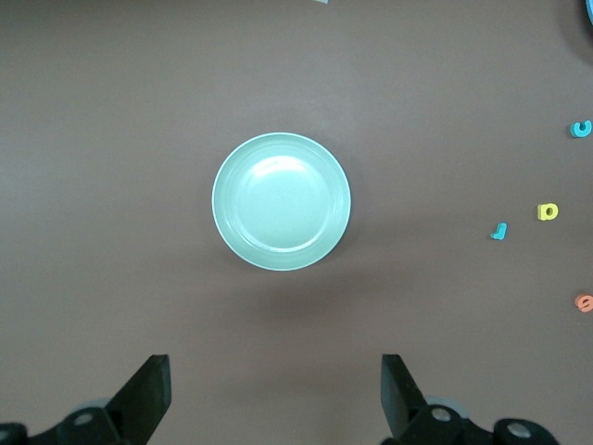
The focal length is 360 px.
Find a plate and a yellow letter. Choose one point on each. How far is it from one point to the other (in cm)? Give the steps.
Plate: pixel (281, 192), depth ≈ 52.5 cm
Yellow letter: pixel (547, 210), depth ≈ 53.0 cm
Gap across the image ≈ 39.6 cm
Depth gap = 53.0 - 52.5 = 0.5 cm
Straight-line distance = sqrt(gap across the image^2 + depth gap^2) = sqrt(39.6^2 + 0.5^2) = 39.6 cm
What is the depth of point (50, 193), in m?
0.539
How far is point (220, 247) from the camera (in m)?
0.547
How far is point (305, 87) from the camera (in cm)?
50.9
